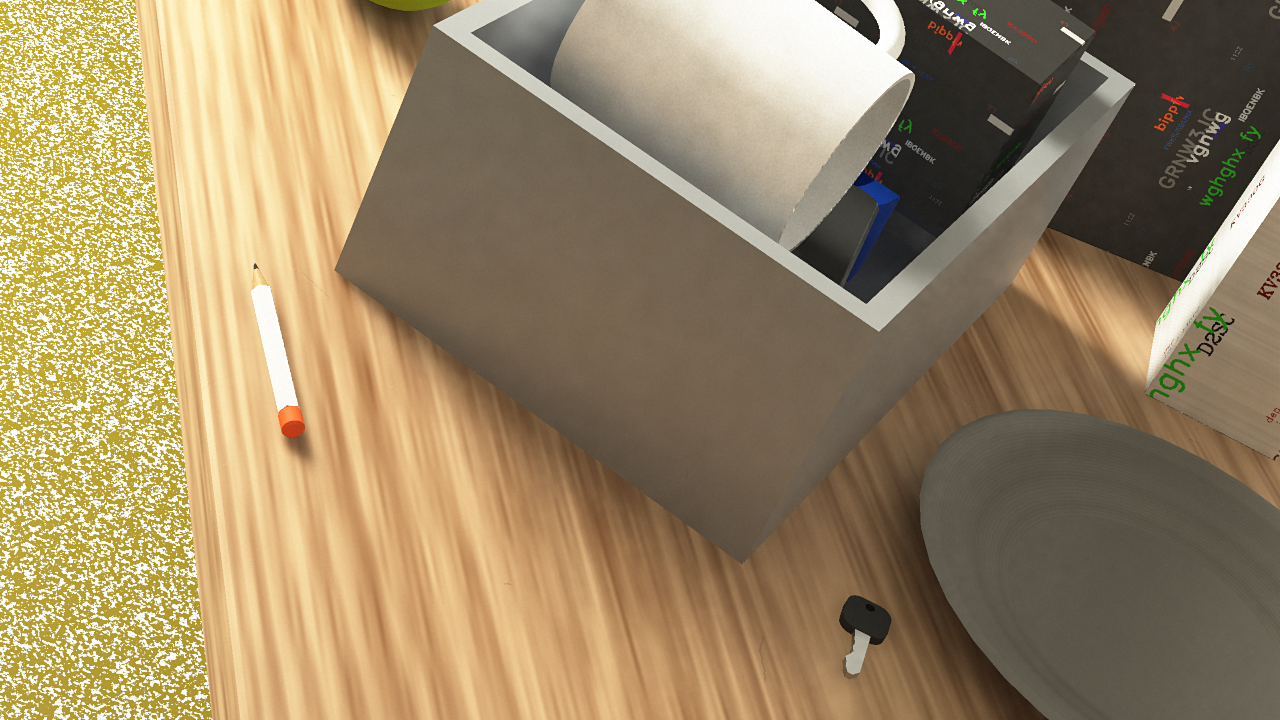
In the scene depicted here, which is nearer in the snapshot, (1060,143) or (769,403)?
(769,403)

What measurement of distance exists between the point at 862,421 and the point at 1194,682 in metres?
0.169

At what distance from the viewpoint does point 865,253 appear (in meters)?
1.077

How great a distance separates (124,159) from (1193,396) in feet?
3.761

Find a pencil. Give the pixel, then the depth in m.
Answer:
(276,357), 0.880 m

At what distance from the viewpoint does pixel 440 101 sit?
890mm

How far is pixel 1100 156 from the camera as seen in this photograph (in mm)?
1175

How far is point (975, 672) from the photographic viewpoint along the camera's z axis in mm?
913

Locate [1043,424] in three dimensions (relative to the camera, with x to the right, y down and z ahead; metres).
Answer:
(0.174, 0.028, 1.027)

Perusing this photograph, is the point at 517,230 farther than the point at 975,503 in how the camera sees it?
No

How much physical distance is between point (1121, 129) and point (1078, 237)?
0.065m

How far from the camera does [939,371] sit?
1063mm

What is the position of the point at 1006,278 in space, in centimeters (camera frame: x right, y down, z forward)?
(17.1, -3.8, 111.1)

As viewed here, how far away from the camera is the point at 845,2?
102.9cm

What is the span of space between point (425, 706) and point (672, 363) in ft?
0.562

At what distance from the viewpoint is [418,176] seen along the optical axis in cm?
90.9

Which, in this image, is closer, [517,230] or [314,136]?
[517,230]

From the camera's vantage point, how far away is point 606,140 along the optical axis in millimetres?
865
